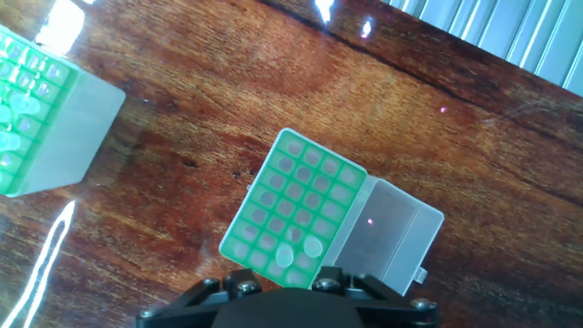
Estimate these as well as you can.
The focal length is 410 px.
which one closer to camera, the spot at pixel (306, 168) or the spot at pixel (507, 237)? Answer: The closer one is the spot at pixel (306, 168).
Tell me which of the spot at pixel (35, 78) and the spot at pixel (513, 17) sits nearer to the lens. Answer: The spot at pixel (35, 78), I think.
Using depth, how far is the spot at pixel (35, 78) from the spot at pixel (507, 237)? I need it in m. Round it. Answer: Straight line: 0.52 m.
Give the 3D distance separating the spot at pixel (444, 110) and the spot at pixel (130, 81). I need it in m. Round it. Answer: I get 0.37 m.
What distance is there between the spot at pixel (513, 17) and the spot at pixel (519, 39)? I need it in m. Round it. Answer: Straight line: 0.03 m.
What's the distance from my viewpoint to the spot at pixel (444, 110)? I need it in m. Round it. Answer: Roughly 0.50 m.
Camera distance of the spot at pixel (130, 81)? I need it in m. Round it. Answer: 0.48 m or so.
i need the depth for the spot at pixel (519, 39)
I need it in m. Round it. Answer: The camera is 0.50 m from the spot at pixel (519, 39).
